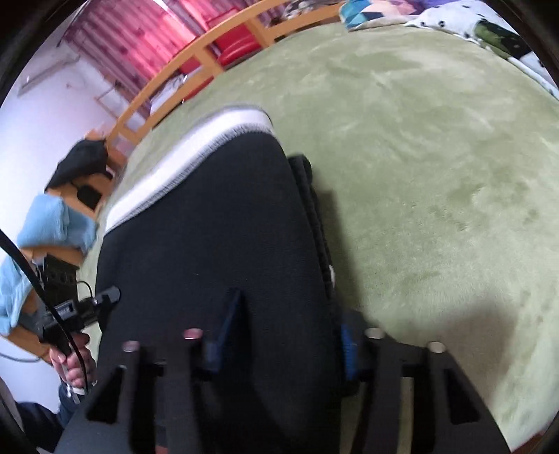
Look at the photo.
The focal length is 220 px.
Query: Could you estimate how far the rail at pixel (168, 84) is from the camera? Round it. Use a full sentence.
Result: The camera sees the rail at pixel (168, 84) at a depth of 145cm.
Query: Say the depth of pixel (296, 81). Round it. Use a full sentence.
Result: The camera depth at pixel (296, 81) is 33cm.
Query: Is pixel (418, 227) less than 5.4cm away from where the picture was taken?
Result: no
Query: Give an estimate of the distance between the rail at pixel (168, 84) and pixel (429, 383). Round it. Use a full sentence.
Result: Pixel (429, 383) lies at a distance from the rail at pixel (168, 84) of about 238cm.
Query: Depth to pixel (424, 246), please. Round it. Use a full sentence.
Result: The range from the camera to pixel (424, 246) is 11cm.
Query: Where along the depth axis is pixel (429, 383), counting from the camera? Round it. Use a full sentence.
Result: The range from the camera to pixel (429, 383) is 5cm.
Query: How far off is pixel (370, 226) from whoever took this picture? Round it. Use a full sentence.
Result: As far as I can tell, pixel (370, 226) is 14cm from the camera.
